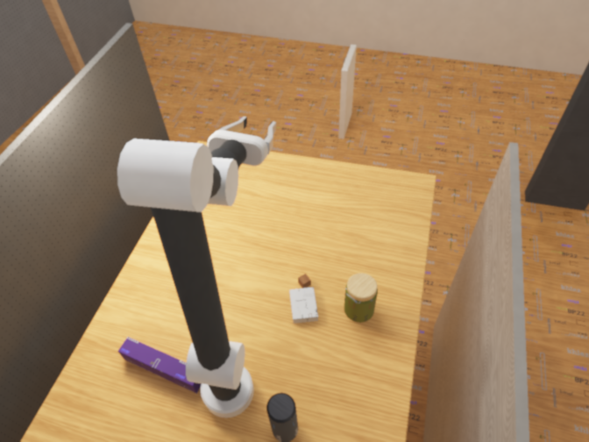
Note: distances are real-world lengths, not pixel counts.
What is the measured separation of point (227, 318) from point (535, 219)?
187.1 centimetres

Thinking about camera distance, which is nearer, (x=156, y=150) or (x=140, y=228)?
(x=156, y=150)

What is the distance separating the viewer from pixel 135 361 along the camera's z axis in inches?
39.33

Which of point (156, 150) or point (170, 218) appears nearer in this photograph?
point (156, 150)

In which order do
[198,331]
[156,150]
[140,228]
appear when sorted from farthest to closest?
[140,228] → [198,331] → [156,150]

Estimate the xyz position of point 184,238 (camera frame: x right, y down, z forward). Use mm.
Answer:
(-142, 22, 591)

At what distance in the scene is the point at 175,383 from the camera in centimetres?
99.2

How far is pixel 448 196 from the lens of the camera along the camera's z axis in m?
2.484

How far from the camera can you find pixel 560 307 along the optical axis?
2056 millimetres

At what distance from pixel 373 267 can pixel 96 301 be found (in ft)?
2.577

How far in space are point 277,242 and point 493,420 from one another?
2.044 ft

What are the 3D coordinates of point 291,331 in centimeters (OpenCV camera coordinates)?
(-0.8, 25.4, 106.3)

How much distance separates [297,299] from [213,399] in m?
0.294

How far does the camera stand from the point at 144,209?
1471 millimetres

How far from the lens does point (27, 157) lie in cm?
96.0

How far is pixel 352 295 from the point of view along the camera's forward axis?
996mm

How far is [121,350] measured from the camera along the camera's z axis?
99.7 cm
